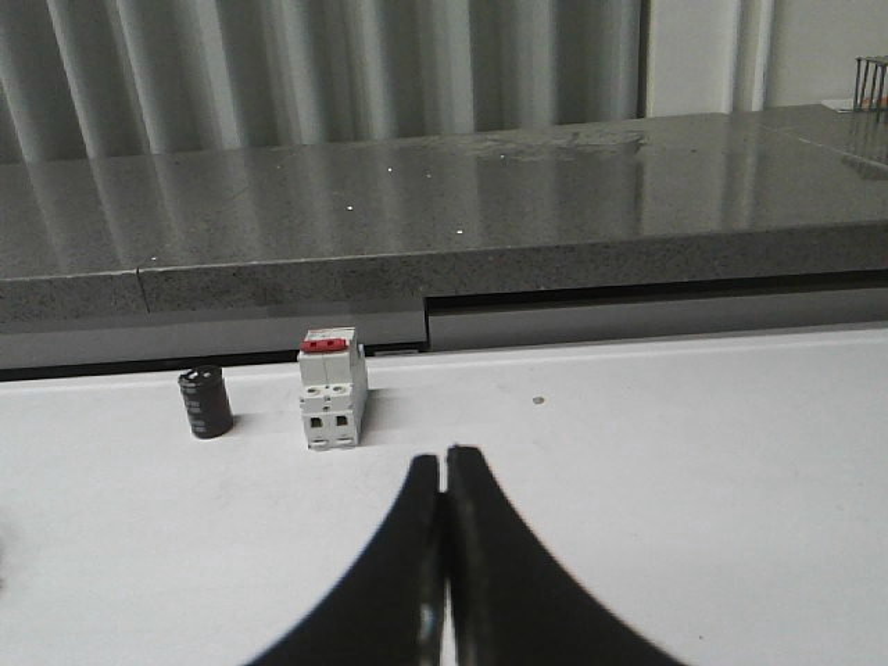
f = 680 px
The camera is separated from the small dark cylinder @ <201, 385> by 18.9 inches.
